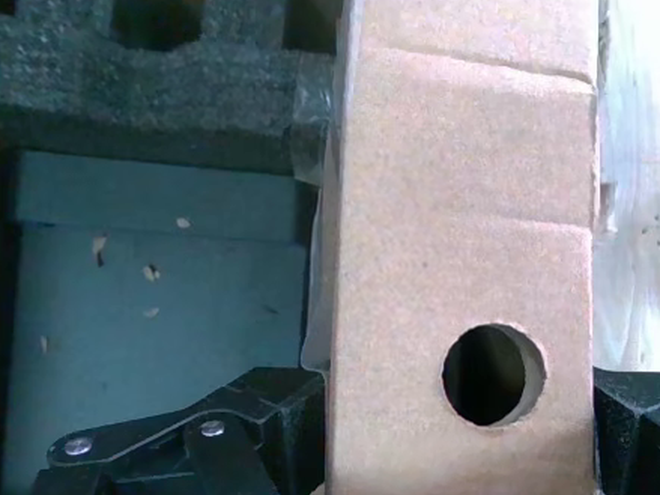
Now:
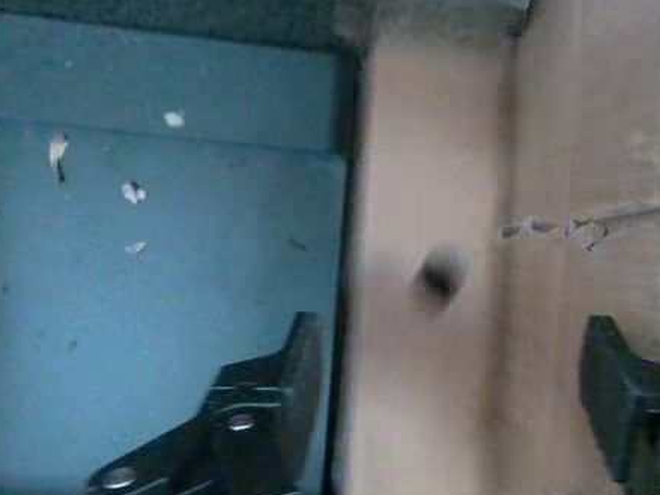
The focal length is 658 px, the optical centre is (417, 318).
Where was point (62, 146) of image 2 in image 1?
[101, 241]
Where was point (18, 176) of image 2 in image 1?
[70, 264]
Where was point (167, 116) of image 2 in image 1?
[178, 220]
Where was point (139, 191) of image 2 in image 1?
[155, 272]
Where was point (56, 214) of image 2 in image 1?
[95, 290]
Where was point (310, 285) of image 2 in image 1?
[280, 339]
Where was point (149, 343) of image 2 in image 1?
[160, 384]
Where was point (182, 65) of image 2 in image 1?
[189, 185]
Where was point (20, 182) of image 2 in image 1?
[71, 268]
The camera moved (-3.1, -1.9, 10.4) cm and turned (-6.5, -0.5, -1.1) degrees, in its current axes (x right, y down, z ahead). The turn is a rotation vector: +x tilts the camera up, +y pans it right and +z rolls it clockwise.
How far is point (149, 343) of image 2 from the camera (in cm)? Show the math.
In image 1: (160, 384)
Lens distortion: small
With the camera's turn undone = (160, 384) rotated by (6.5, 0.5, 1.1) degrees = (167, 304)
Shift in y = 304 - 343 = -39 px
Pixels from centre = 304 - 318 = -14 px
Depth = (focal length * move down - pixels from centre * move ahead) / shift = (658 * (-1.9) - (-14) * 10.4) / (-39) = (-1250.2 - (-145.6)) / (-39) = -1104.6 / (-39) = 28.3 cm
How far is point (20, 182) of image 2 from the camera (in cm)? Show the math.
In image 1: (71, 268)
Lens distortion: small
With the camera's turn undone = (71, 268) rotated by (6.5, 0.5, 1.1) degrees = (75, 186)
Shift in x = 75 - 20 = 55 px
Pixels from centre = 75 - 417 = -342 px
Depth = (focal length * move right - pixels from centre * move ahead) / shift = (658 * (-3.1) - (-342) * 10.4) / 55 = (-2039.8 - (-3556.8)) / 55 = 1517 / 55 = 27.6 cm
